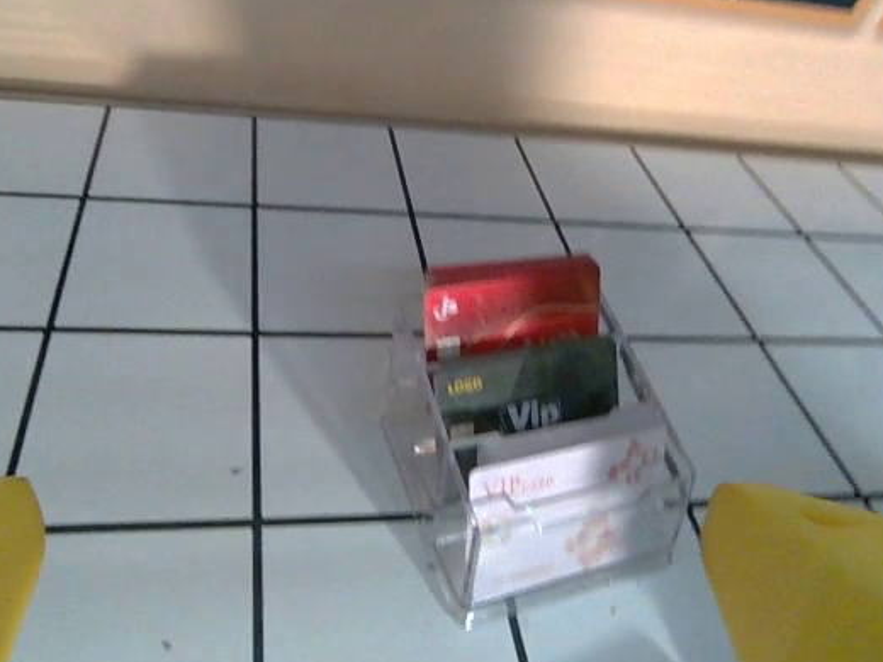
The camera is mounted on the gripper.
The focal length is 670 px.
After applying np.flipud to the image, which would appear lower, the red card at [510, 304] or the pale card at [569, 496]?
the red card
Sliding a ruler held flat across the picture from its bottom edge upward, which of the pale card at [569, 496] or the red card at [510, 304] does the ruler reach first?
the pale card
